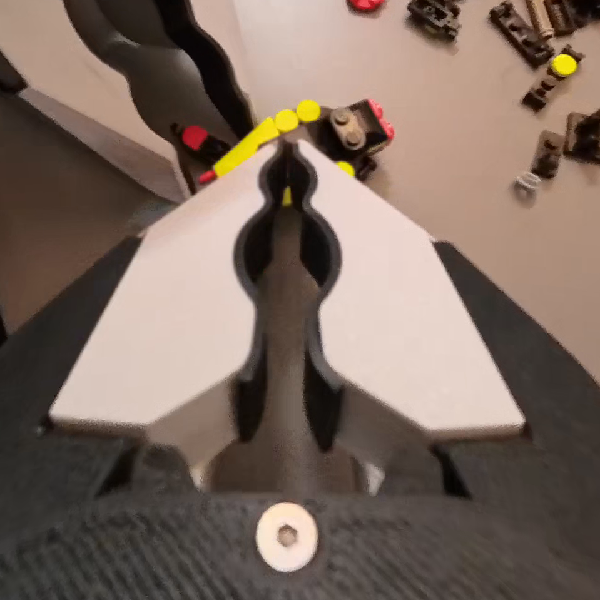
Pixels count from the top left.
Input: Is the surface at column 445, row 351 or the surface at column 201, row 522 the nearer one?
Output: the surface at column 201, row 522
Input: Check which of the surface at column 277, row 105 and the surface at column 46, row 487 is farther from the camera.
Output: the surface at column 277, row 105
Input: How far does the camera sit from the surface at column 273, row 406? Answer in centimeters.
Output: approximately 17.3 cm
Input: distance from camera to the surface at column 513, row 171? Answer in centimeters.
Output: approximately 17.8 cm
Input: Give the depth of the surface at column 223, row 311 relative to the camera. Answer in centimeters.
Output: approximately 8.2 cm
